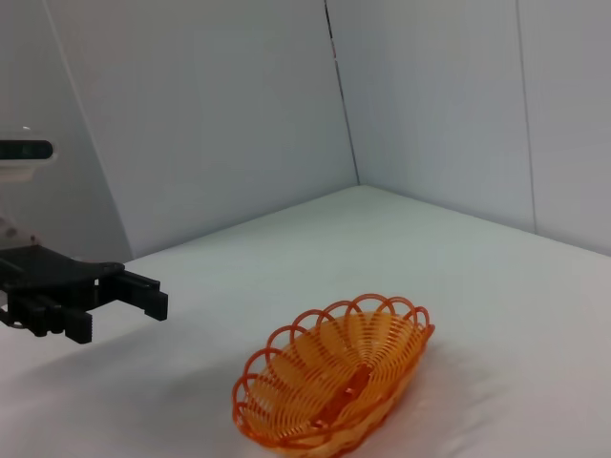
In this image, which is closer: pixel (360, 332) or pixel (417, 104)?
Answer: pixel (360, 332)
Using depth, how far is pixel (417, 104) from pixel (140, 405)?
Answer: 51.1 centimetres
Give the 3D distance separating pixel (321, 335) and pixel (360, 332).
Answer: 3.3 centimetres
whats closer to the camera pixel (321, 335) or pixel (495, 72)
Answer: pixel (321, 335)
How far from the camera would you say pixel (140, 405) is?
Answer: 49.2 centimetres
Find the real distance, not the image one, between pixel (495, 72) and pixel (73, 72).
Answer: 54.9 centimetres
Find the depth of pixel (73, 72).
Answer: 79.3 centimetres
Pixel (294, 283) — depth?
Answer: 66.1 centimetres
